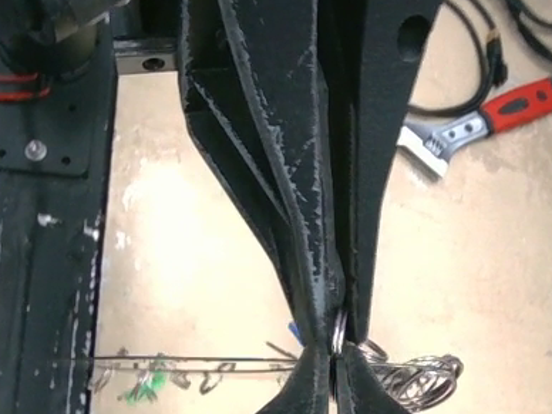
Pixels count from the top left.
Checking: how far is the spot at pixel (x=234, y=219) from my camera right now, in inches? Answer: Roughly 18.8 inches.
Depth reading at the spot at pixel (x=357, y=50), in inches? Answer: Roughly 4.9 inches.
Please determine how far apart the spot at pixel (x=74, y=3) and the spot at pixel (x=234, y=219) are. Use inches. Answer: Roughly 7.4 inches.
